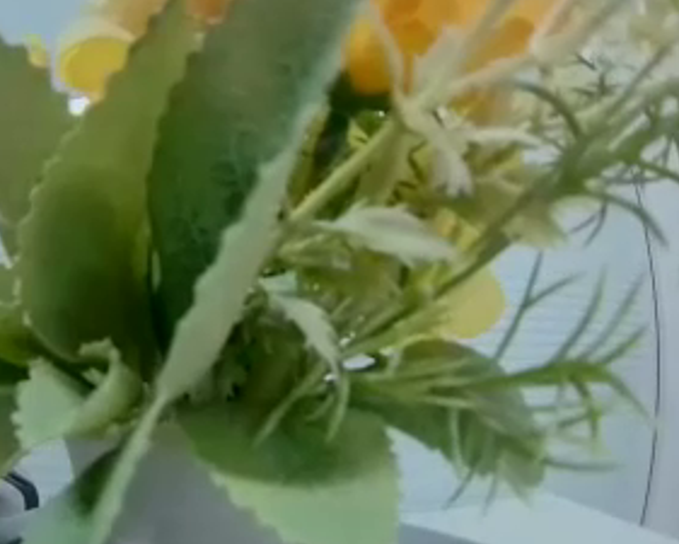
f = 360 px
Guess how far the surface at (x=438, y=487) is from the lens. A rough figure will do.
Roughly 55 cm.

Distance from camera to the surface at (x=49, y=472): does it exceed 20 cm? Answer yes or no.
Yes.

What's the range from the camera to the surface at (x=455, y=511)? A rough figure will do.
The camera is 54 cm from the surface at (x=455, y=511).

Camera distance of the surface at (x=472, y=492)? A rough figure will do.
That's 57 cm.

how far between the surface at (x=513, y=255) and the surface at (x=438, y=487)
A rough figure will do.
Straight line: 41 cm.

